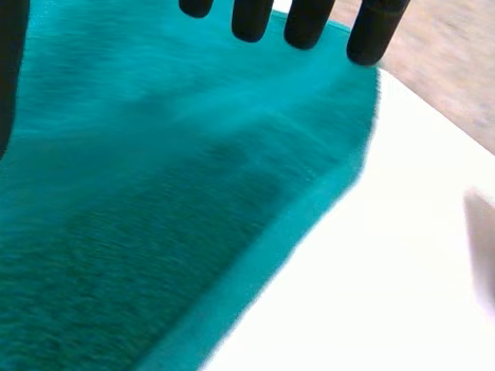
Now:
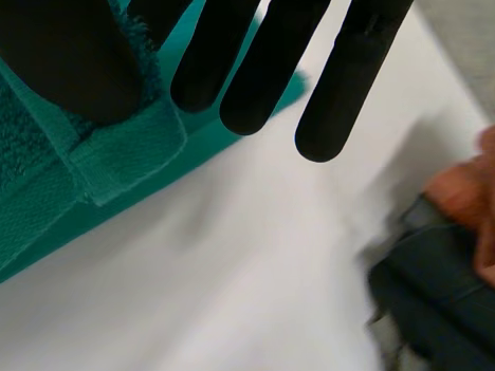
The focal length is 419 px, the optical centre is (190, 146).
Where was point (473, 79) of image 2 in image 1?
[474, 127]
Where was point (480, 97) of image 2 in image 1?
[489, 143]
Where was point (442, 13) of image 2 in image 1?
[418, 72]
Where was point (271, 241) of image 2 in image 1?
out of view
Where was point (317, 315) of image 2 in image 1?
out of view
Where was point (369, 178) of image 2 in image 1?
[467, 290]
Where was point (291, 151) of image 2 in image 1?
[377, 294]
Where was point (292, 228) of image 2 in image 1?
out of view
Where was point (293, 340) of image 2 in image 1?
out of view
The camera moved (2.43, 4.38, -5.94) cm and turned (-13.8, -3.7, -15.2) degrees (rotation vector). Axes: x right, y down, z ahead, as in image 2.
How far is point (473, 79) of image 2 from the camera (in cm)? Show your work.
In image 1: (474, 127)
Lens distortion: small
Without the rotation = (474, 127) rotated by (13.8, 3.7, 15.2) degrees = (529, 106)
Shift in x = 529 - 473 = 56 px
Pixels from centre = 529 - 190 = 339 px
Depth = (focal length * move right - pixels from centre * move ahead) / shift = (419 * 2.43 - 339 * (-5.94)) / 56 = (1018.17 - (-2013.66)) / 56 = 3031.83 / 56 = 54.1 cm
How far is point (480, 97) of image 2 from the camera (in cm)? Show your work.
In image 1: (489, 143)
Lens distortion: small
Without the rotation = (489, 143) rotated by (13.8, 3.7, 15.2) degrees = (538, 127)
Shift in x = 538 - 480 = 58 px
Pixels from centre = 538 - 190 = 348 px
Depth = (focal length * move right - pixels from centre * move ahead) / shift = (419 * 2.43 - 348 * (-5.94)) / 58 = (1018.17 - (-2067.12)) / 58 = 3085.29 / 58 = 53.2 cm
